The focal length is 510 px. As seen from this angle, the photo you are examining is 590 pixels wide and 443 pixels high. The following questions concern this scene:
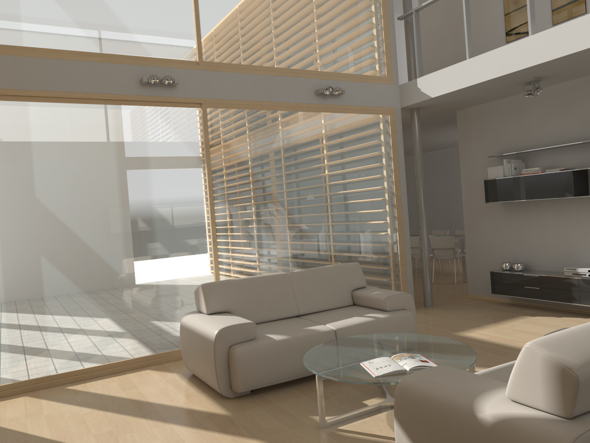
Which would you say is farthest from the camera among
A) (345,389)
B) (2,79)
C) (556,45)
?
(556,45)

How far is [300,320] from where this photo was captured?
4.71 metres

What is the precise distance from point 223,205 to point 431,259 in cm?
840

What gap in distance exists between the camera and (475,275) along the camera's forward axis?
24.0ft

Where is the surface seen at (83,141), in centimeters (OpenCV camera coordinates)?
(-201, -76, 486)

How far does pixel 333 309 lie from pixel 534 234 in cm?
305

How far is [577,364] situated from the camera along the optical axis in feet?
6.20

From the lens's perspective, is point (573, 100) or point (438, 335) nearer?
point (438, 335)

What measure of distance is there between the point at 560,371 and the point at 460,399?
47 centimetres

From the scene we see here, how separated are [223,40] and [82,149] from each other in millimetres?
1919

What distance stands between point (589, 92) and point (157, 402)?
18.1 ft

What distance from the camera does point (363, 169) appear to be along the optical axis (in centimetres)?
648

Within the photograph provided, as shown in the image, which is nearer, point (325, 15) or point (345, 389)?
point (345, 389)

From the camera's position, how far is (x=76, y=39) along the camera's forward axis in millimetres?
4852

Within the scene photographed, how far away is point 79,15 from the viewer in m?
4.87

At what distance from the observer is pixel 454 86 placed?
5.98 m

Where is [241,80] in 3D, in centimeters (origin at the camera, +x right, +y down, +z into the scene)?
(-59, -156, 566)

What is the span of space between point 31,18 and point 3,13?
0.73 feet

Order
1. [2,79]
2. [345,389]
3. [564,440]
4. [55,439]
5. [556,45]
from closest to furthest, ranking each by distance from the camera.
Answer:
[564,440]
[55,439]
[345,389]
[2,79]
[556,45]

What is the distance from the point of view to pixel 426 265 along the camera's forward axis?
6.90m

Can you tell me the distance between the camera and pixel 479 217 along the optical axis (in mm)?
7181

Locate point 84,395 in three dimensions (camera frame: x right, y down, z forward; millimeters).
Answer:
(-1795, 1481, 4355)

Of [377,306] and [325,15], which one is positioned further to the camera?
[325,15]
